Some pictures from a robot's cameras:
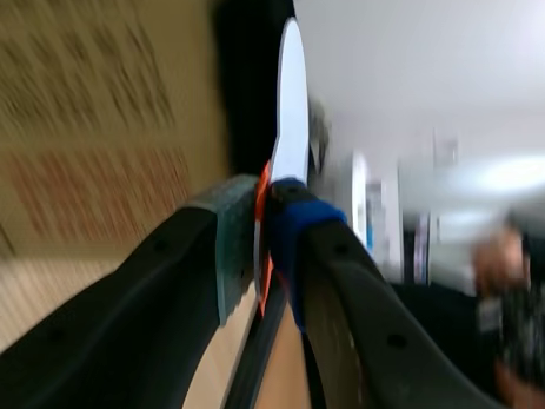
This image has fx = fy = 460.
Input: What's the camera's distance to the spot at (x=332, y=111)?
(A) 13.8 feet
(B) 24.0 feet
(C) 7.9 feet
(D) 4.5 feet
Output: (C) 7.9 feet
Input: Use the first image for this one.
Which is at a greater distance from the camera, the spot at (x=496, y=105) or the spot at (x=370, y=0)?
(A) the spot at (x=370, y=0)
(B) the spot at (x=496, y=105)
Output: (B) the spot at (x=496, y=105)
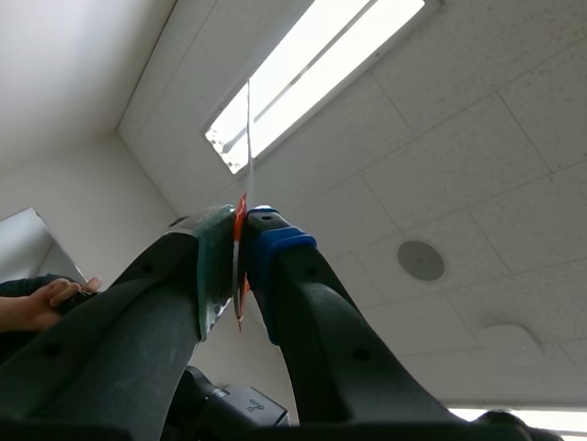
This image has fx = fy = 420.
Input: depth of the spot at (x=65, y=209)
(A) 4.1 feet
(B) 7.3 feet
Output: (B) 7.3 feet
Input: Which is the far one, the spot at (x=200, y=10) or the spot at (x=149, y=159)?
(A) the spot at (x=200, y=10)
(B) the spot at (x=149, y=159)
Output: (B) the spot at (x=149, y=159)
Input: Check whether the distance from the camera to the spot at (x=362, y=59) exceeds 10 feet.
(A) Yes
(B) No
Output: (B) No
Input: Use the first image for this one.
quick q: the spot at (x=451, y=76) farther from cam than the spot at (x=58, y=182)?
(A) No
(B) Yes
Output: (B) Yes
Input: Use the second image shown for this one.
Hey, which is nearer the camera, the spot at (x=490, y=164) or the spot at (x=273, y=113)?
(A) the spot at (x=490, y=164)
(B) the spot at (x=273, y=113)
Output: (A) the spot at (x=490, y=164)
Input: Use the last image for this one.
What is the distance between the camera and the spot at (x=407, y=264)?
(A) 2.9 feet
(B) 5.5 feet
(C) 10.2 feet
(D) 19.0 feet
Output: (B) 5.5 feet
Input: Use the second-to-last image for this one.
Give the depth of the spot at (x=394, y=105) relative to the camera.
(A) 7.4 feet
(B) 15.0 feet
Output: (A) 7.4 feet
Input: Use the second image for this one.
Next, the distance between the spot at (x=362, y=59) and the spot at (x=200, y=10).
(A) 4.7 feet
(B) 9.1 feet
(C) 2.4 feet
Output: (C) 2.4 feet
